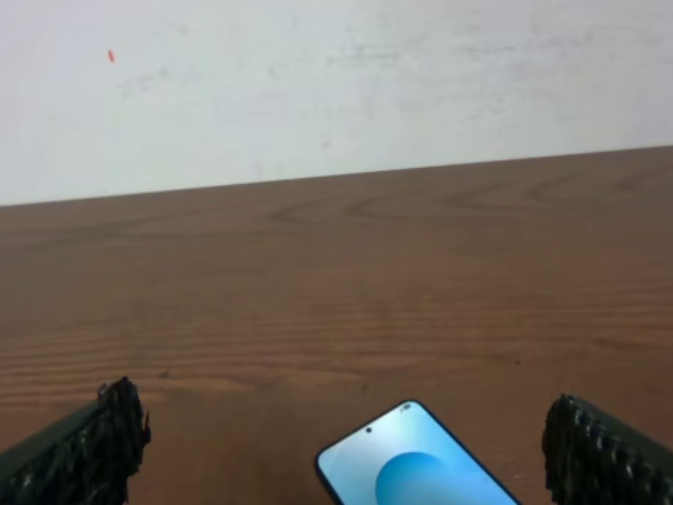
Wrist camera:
### Less than 26 centimetres from the camera: is that where the point at (275,35) is?
A) Yes B) No
B)

### How long would a straight line from the point at (427,479) to the point at (275,35) be?
A) 20.6 centimetres B) 47.4 centimetres C) 31.3 centimetres
B)

### Camera distance of the point at (535,215)?
A) 96.6 centimetres B) 49.6 centimetres
B)

### What's the z-distance of the point at (282,85) from the camera?
A) 97.2 centimetres B) 55.8 centimetres
B)

### Which is nearer to us in this shot, the point at (551,24) or the point at (139,491)?
A) the point at (551,24) B) the point at (139,491)
B)

